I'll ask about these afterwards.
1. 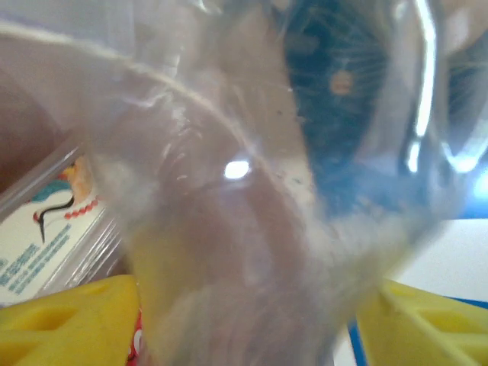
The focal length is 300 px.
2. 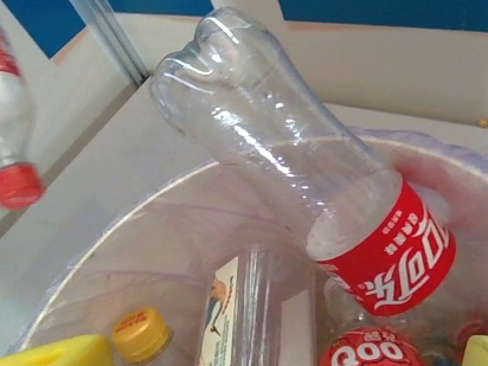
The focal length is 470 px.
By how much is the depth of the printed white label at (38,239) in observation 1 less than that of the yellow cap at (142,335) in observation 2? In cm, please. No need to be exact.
13 centimetres
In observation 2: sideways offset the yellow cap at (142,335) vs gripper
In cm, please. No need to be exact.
left 8 centimetres
